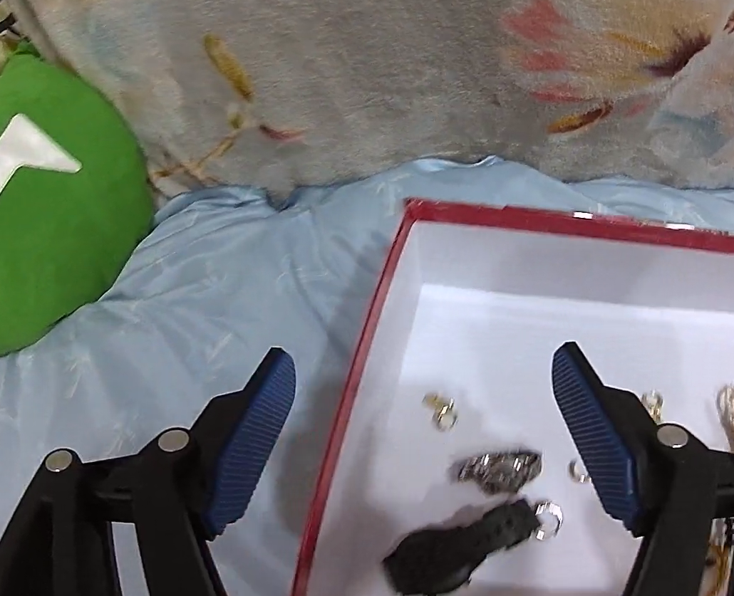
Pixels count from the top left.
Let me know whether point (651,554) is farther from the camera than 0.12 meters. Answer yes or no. No.
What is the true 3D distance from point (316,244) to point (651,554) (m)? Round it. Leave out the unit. 0.35
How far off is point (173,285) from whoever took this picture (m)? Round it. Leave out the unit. 0.38
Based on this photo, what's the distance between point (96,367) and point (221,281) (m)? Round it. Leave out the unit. 0.15
